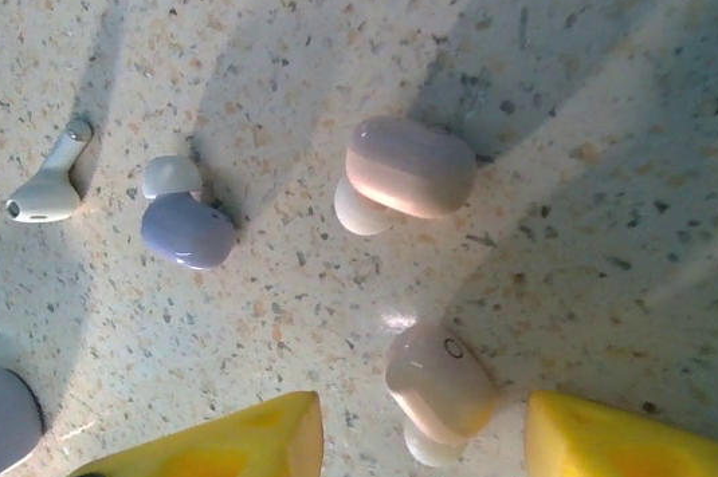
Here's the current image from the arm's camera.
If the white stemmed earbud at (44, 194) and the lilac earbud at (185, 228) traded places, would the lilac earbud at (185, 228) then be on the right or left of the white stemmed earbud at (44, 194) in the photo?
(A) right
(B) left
B
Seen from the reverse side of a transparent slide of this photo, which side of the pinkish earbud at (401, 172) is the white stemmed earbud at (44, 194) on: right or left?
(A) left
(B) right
B
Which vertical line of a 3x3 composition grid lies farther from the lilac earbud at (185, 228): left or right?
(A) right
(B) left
A
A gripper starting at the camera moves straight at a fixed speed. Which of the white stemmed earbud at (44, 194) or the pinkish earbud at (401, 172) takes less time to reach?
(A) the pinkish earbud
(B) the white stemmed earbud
A
